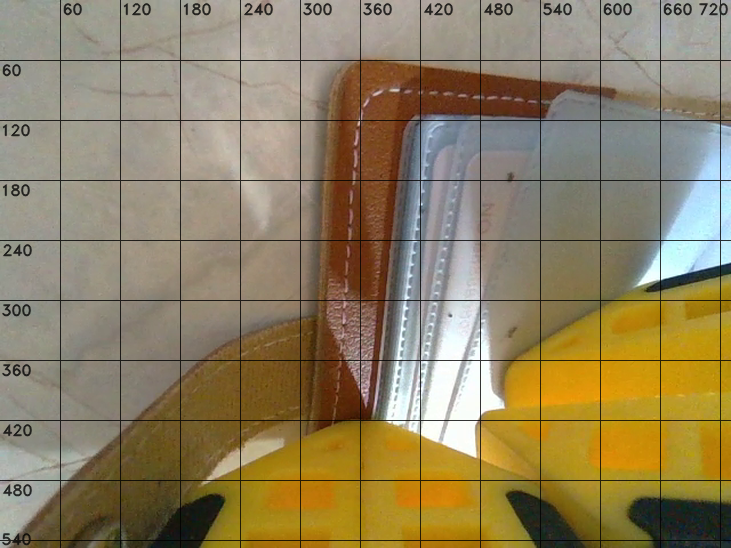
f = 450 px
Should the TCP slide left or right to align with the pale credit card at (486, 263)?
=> right
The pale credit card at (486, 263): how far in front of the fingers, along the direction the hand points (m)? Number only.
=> 0.009
